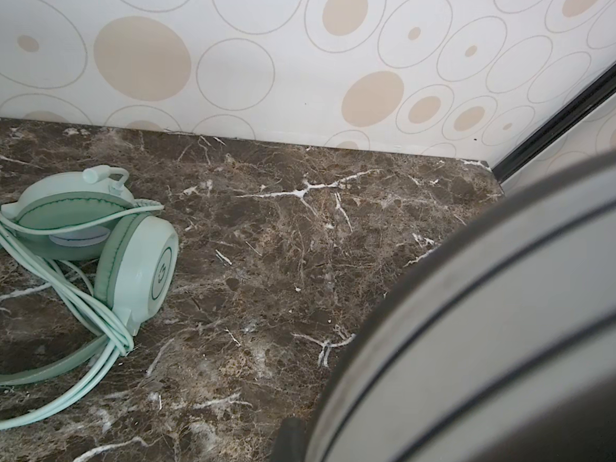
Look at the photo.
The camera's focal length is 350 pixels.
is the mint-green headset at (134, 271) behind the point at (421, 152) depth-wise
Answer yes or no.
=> No.
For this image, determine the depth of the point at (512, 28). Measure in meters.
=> 0.518 meters.
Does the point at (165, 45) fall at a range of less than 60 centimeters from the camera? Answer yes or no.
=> Yes.
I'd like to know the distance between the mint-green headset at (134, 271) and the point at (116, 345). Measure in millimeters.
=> 62 millimeters.
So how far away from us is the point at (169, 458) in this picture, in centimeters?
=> 33.3 centimeters.
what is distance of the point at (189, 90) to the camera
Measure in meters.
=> 0.477 meters.
